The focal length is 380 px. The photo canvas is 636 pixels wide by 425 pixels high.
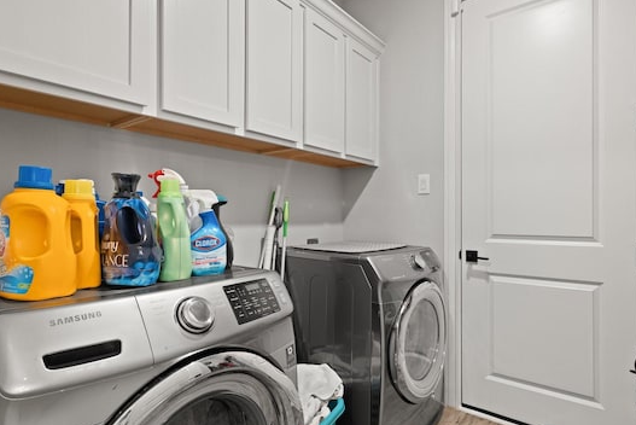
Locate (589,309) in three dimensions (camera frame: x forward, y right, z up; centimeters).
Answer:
(182, 133, -48)

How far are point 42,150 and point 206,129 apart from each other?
1.81ft

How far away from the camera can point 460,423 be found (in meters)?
2.07

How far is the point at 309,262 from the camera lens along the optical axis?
75.3 inches

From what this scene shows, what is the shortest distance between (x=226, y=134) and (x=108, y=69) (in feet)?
1.66

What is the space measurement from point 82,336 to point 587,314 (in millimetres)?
2090

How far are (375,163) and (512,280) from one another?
1.09 meters

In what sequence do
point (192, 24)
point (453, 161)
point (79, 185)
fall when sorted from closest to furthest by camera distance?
point (79, 185) < point (192, 24) < point (453, 161)

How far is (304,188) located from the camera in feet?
7.97

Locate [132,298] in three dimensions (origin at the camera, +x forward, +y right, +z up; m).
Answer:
(0.89, -0.42, -0.20)

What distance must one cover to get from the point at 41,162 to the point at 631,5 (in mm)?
2538

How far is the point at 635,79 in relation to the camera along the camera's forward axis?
171 centimetres

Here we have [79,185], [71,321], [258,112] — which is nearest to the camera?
[71,321]

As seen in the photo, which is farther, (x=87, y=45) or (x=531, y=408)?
(x=531, y=408)

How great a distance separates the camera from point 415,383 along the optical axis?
1798 millimetres

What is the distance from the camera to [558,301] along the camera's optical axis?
1.91 meters

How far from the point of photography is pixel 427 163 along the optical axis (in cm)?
236

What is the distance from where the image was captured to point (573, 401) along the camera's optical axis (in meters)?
1.86

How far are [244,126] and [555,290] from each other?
1.73 m

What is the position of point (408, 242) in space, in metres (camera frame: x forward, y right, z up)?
(2.44, 0.58, -0.19)

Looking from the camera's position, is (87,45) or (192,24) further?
(192,24)

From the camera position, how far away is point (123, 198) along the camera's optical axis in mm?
1092

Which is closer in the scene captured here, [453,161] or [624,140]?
[624,140]
